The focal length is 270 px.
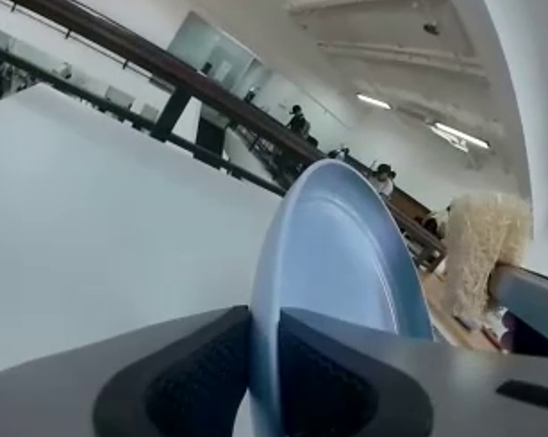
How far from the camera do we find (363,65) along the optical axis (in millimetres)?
5618

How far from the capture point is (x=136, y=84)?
4912 mm

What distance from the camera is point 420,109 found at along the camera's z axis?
5.112 metres

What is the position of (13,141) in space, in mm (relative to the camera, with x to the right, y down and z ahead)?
(-436, -114, 323)

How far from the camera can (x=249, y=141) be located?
229.91 inches

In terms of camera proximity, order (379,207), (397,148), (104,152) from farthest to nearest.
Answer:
(397,148) > (104,152) > (379,207)

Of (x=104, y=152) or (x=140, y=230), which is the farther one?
(x=104, y=152)

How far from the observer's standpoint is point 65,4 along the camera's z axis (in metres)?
0.491

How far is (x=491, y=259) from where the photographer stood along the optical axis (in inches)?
6.24

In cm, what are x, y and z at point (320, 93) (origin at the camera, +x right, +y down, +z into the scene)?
(129.2, -330.5, 668.8)

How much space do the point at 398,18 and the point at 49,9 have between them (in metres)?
4.764

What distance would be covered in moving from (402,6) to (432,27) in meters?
1.397

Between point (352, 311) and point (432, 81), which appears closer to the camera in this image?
point (352, 311)

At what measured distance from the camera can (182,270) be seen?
1.338 feet

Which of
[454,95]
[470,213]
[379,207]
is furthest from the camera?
[454,95]

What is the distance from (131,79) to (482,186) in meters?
7.644

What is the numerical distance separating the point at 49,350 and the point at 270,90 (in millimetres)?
7023

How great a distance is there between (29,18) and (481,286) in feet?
23.128

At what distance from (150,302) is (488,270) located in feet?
1.124

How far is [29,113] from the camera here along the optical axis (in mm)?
402

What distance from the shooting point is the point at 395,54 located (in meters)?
4.264

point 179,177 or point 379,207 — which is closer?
point 379,207

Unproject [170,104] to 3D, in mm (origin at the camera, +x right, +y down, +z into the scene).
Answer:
(-334, -365, 779)
